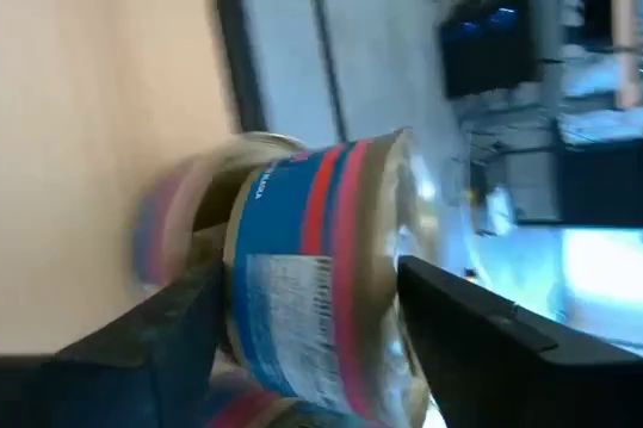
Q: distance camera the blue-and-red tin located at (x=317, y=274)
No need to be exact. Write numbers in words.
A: nine centimetres
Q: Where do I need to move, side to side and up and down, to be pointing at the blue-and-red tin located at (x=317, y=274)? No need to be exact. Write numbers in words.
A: zero centimetres right, one centimetre up
